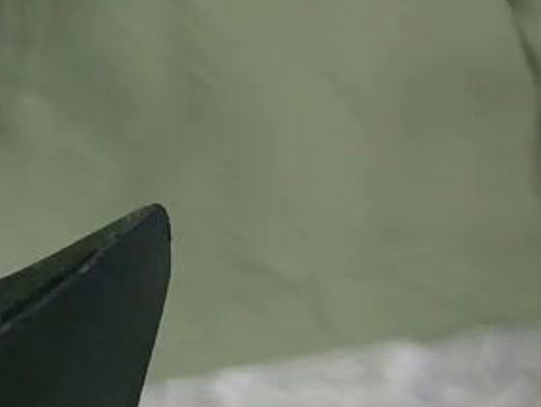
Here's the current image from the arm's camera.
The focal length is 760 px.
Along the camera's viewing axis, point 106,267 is 123 millimeters out.
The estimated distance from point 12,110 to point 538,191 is 191 millimeters.
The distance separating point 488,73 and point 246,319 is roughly 121 millimeters.
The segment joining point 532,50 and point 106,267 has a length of 168 millimeters.
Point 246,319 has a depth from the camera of 277 millimeters.
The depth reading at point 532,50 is 235 millimeters.
